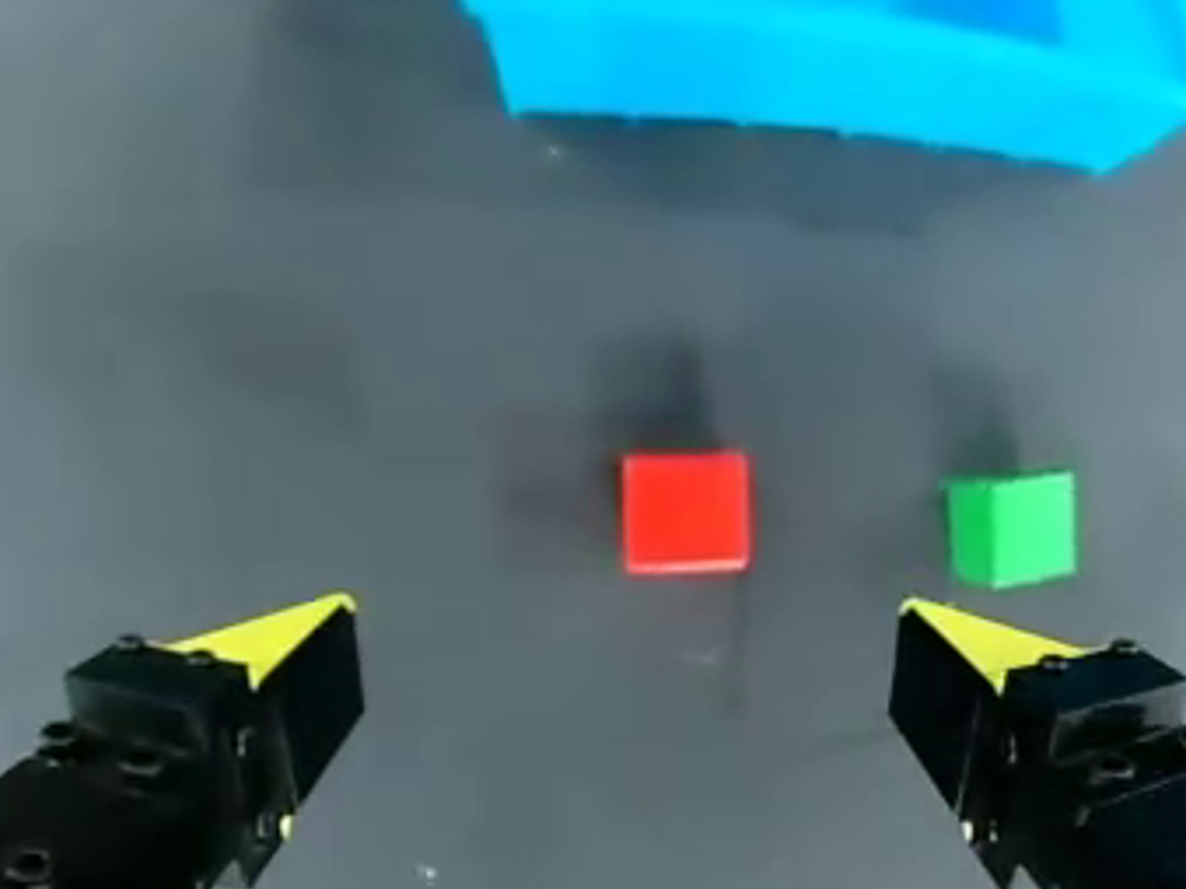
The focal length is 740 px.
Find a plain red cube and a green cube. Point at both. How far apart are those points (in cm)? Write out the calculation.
Plain red cube: pixel (683, 498), depth ≈ 17.9 cm
Green cube: pixel (1009, 530), depth ≈ 18.3 cm
Difference in the image plane ≈ 9.5 cm
Depth difference = 18.3 − 17.9 = 0.4 cm
Total distance = √(difference in the image plane² + depth difference²) = √(9.5² + 0.4²) = 9.5 cm
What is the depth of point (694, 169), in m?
0.223
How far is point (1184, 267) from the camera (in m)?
0.231
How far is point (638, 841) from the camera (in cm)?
19.1
